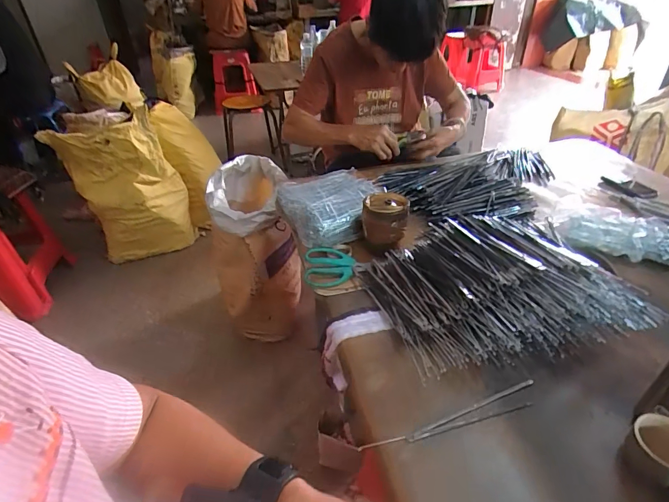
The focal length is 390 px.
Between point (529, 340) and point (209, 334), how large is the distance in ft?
3.879

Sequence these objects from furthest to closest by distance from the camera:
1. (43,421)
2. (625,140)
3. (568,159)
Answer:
(625,140), (568,159), (43,421)

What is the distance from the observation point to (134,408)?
33.9 cm

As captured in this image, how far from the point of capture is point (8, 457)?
0.647 ft

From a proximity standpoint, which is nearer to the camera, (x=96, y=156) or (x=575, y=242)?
(x=575, y=242)

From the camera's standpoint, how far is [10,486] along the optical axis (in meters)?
0.194

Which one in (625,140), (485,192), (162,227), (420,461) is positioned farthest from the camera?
(162,227)

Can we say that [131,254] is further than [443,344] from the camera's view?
Yes

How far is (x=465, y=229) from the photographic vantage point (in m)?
0.678

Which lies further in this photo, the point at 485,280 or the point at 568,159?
the point at 568,159

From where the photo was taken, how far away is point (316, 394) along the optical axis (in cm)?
125.6

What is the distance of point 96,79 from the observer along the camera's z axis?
7.597 ft

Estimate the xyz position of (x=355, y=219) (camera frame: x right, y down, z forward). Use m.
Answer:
(0.042, -0.062, 0.783)

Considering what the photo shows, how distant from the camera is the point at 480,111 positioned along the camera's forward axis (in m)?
2.478

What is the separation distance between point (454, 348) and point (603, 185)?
789 millimetres

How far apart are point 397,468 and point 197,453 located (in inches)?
9.29

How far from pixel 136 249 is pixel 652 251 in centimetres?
177.5

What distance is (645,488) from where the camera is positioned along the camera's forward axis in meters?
0.421

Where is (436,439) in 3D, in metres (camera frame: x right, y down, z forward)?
(0.123, 0.228, 0.474)

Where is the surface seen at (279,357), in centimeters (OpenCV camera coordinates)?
(-19.1, 37.1, 135.6)

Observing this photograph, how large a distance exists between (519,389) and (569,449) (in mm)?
83

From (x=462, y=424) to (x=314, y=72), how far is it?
3.282ft

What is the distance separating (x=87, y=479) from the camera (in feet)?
0.742
